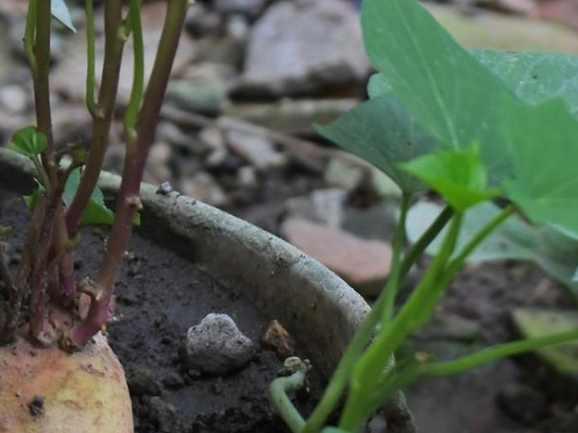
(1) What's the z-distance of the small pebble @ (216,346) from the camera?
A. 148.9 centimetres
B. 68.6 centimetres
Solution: B
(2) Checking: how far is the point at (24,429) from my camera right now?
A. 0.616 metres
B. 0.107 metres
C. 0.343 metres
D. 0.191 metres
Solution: A
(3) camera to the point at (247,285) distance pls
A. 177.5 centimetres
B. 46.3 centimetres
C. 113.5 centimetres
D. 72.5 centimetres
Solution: D
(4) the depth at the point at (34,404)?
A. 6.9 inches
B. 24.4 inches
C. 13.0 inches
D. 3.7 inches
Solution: B
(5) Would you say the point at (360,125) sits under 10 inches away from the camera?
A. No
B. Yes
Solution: A
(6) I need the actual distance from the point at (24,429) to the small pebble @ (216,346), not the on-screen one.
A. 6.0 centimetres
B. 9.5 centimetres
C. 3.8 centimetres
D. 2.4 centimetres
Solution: B
